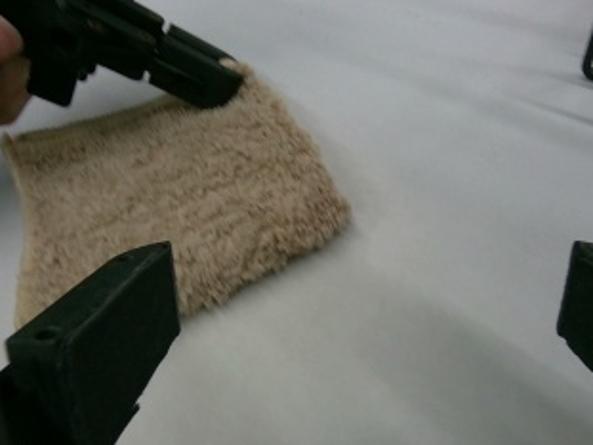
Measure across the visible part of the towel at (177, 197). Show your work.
Actual size: about 12.8 cm
Endpoints: (24, 251), (317, 149)
Size in pixels = sqrt((317 - 24)^2 + (251 - 149)^2) = 310 px
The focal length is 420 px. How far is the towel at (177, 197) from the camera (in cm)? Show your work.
Depth = focal length * actual size / size in pixels = 420 * 12.8 / 310 = 17.3 cm
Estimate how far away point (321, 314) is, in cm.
14.8
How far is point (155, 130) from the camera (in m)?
0.20
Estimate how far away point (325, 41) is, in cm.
24.1
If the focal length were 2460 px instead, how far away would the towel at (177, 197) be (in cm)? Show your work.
Depth = focal length * actual size / size in pixels = 2460 * 12.8 / 310 = 101.6 cm
